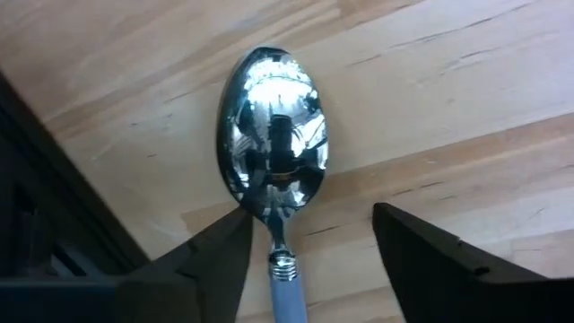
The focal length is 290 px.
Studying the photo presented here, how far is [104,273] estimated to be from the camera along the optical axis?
12.1 centimetres

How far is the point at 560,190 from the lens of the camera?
0.094m

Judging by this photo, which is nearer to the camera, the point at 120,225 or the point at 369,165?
the point at 369,165

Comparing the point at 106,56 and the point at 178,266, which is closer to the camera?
the point at 178,266

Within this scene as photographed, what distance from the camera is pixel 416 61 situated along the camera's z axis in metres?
0.080

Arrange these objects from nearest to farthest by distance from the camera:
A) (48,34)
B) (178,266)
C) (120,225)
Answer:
1. (178,266)
2. (48,34)
3. (120,225)

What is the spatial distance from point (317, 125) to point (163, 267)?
0.170 feet

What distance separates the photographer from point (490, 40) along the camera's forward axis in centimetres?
7.5

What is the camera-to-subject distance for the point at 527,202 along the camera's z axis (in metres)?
0.098

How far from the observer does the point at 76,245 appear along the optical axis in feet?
0.373

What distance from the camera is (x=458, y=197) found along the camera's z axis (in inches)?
3.95

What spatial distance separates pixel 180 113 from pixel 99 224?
0.063 metres

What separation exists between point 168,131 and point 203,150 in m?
0.014

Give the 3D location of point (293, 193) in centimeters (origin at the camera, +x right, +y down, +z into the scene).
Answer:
(0.1, 0.9, 8.8)

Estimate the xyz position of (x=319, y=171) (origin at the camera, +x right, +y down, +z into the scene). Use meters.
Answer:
(0.009, 0.002, 0.086)

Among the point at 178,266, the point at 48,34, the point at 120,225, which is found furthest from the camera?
the point at 120,225

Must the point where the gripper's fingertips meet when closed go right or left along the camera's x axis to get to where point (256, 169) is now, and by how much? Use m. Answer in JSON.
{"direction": "left", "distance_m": 0.020}

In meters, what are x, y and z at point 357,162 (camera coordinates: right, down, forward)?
(0.023, 0.000, 0.098)

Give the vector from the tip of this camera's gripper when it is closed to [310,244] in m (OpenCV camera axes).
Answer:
(-0.001, 0.014, 0.011)

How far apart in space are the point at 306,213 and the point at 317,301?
0.056 metres

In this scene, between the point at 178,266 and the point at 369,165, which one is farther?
the point at 369,165

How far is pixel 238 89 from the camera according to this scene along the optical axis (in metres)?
0.079

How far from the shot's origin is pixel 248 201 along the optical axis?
88 millimetres

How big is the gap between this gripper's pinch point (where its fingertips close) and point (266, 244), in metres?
0.028

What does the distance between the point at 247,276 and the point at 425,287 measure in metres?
0.086

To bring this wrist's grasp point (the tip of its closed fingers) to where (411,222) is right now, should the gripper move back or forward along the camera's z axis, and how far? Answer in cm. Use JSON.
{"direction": "back", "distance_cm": 2.3}

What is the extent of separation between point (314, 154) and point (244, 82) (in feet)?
0.091
